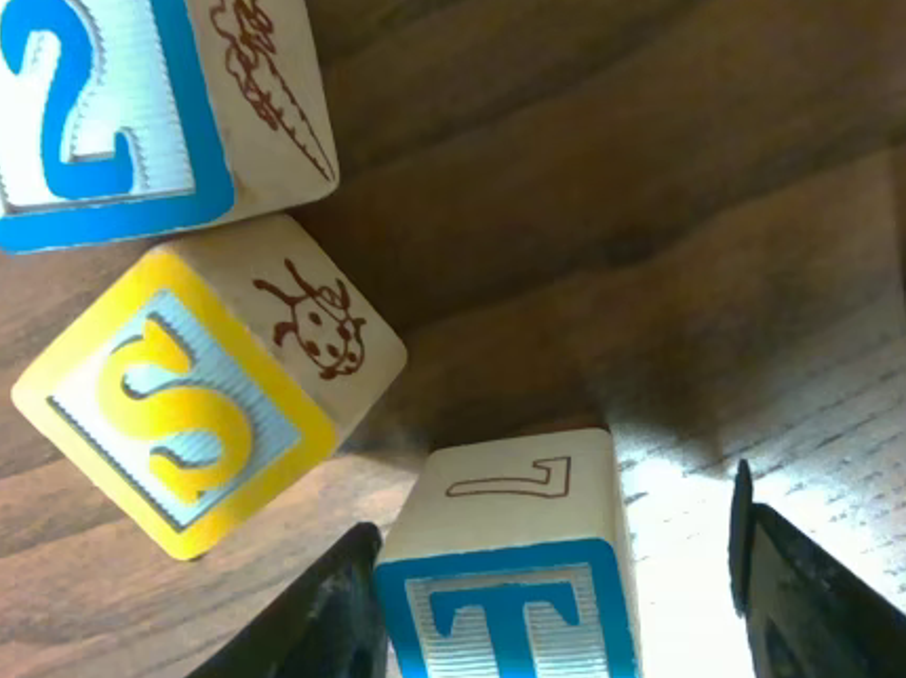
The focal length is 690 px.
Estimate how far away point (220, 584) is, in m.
0.123
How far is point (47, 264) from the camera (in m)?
0.109
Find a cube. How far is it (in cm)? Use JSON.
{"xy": [504, 582], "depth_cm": 8.2}
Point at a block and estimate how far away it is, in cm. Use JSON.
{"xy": [125, 68], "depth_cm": 7.0}
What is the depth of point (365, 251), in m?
0.104
